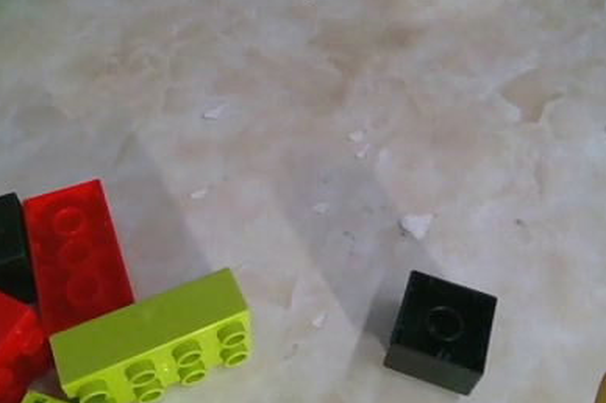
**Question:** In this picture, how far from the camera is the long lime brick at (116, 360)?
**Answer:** approx. 0.194m

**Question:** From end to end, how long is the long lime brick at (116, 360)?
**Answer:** approx. 0.063m

